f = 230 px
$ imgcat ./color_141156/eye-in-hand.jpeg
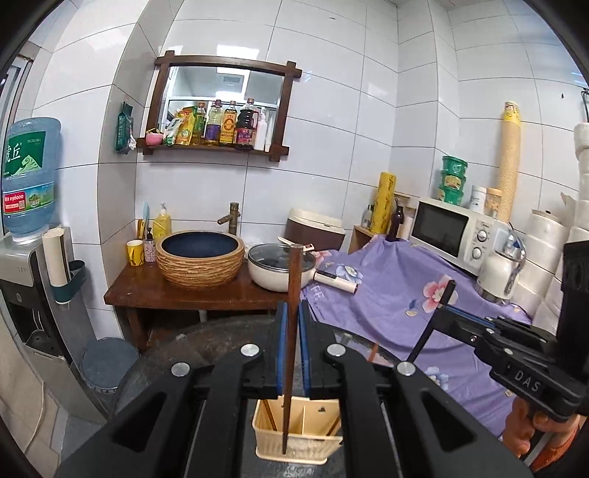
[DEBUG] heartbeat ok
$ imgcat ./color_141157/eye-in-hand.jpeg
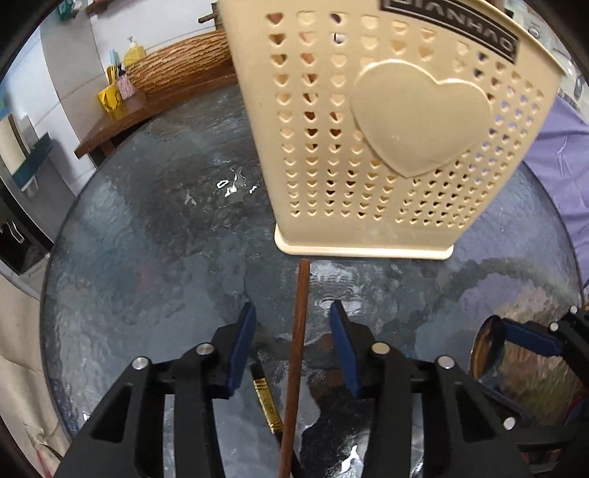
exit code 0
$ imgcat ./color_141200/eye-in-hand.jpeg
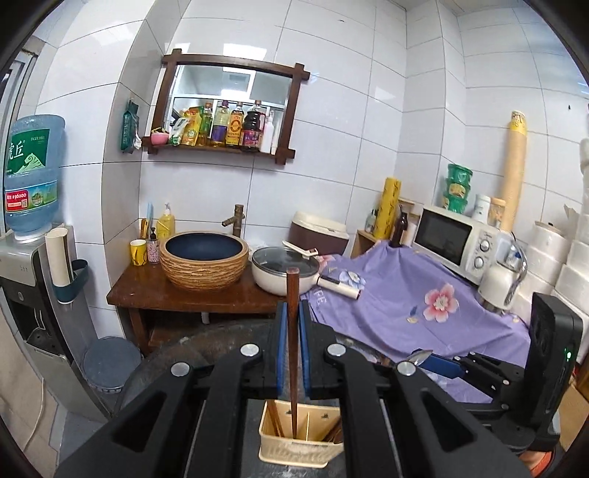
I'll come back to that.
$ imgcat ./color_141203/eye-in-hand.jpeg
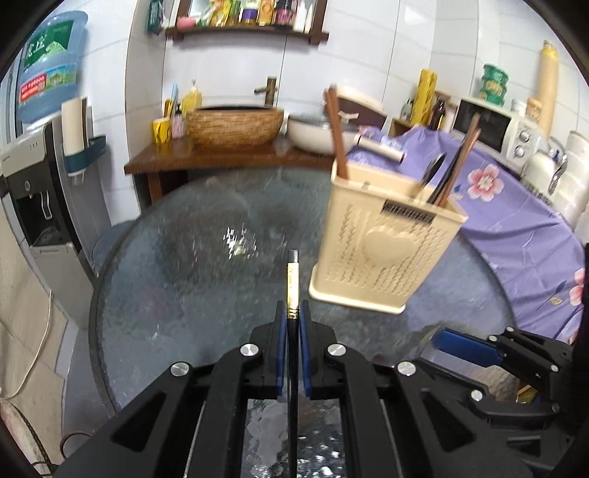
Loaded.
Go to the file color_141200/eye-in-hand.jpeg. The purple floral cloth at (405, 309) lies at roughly 0.871 m from the camera.
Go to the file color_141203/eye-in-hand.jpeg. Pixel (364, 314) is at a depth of 0.274 m.
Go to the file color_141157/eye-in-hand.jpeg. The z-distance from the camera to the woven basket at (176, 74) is 0.417 m.
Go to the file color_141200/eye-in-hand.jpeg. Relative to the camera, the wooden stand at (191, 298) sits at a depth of 0.777 m.
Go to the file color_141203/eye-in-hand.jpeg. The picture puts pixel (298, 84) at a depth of 0.928 m.
